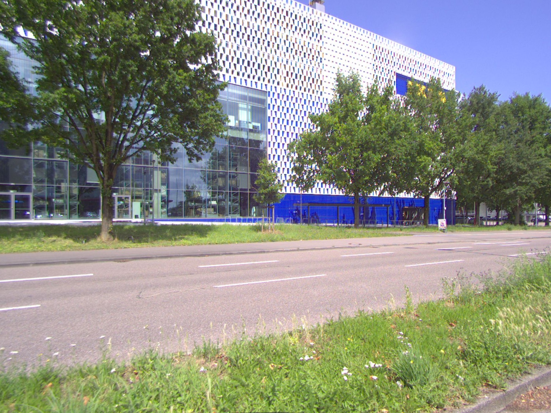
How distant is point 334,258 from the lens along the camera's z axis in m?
11.8

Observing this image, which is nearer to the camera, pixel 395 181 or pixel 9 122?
pixel 9 122

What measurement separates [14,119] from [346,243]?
17431 mm

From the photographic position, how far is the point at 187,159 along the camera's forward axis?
1917 cm

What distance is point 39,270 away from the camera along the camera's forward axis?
963cm

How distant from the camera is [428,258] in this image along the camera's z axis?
37.5 ft

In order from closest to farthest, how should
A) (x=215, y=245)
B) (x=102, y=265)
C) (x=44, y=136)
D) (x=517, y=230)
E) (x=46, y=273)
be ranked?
(x=46, y=273) → (x=102, y=265) → (x=215, y=245) → (x=44, y=136) → (x=517, y=230)

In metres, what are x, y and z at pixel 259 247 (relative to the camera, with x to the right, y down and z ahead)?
(-0.74, 1.85, 15.82)

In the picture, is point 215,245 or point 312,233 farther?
point 312,233

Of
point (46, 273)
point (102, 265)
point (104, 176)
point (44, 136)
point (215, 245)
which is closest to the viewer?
point (46, 273)

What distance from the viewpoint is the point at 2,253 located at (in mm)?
12637

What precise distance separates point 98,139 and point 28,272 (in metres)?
10.7

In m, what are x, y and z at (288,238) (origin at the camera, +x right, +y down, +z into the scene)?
(0.78, 1.84, 20.07)

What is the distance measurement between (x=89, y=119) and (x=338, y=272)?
46.8 ft

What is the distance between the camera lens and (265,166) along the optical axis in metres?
23.2

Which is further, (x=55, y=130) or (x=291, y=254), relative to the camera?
(x=55, y=130)

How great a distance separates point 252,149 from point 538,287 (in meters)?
46.1

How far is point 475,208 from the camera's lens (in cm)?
4667

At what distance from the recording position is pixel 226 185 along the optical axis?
47539 millimetres

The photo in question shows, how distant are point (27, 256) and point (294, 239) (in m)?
12.9

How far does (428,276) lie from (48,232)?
62.0 ft

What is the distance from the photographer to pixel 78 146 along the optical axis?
54.4 feet

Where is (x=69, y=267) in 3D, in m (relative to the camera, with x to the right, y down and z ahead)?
(-6.24, 1.78, 10.13)
